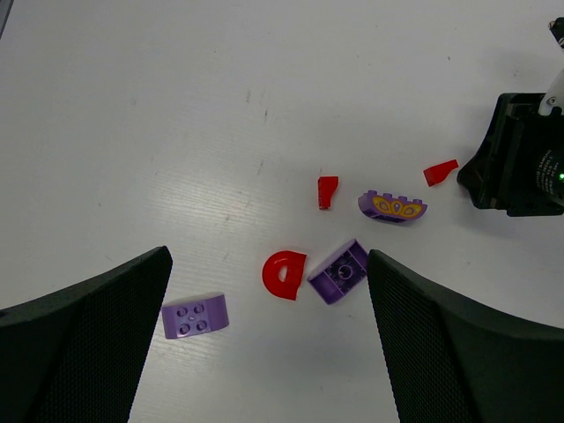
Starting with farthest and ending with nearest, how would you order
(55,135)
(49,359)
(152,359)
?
1. (55,135)
2. (152,359)
3. (49,359)

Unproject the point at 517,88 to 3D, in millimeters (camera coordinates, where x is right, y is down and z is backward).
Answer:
(273, -144, -393)

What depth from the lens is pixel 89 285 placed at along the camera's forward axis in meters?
0.100

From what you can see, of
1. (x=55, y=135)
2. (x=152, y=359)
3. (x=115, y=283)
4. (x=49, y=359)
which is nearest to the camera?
(x=49, y=359)

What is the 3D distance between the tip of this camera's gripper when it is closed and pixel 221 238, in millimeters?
213

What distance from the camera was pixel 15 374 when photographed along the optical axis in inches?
2.54

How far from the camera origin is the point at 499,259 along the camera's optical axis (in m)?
0.369

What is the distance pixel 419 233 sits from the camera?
1.205ft

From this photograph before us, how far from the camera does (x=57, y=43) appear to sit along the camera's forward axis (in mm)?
372

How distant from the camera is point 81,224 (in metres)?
0.350

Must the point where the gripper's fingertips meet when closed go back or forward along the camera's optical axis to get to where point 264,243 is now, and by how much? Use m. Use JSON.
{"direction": "forward", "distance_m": 0.208}

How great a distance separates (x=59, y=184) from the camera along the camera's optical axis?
1.160ft

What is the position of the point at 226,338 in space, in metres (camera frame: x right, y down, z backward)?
(-0.054, 0.125, -0.343)

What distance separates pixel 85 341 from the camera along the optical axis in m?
0.087

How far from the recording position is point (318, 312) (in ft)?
1.153

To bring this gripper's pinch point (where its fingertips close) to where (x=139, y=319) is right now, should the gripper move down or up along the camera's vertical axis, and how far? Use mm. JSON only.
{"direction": "down", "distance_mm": 19}

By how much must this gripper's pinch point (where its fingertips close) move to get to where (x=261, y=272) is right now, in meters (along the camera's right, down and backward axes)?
(-0.014, 0.043, -0.204)

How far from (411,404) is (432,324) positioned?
0.102 feet

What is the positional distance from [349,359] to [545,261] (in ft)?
0.790

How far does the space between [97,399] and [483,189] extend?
1.019 feet

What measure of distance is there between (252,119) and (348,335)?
9.75 inches

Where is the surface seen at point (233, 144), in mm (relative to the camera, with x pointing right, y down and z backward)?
(-51, -74, -368)

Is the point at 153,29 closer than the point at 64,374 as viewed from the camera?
No

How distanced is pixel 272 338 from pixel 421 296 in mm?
277

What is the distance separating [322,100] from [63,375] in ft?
1.163

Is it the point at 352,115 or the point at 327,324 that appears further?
the point at 352,115
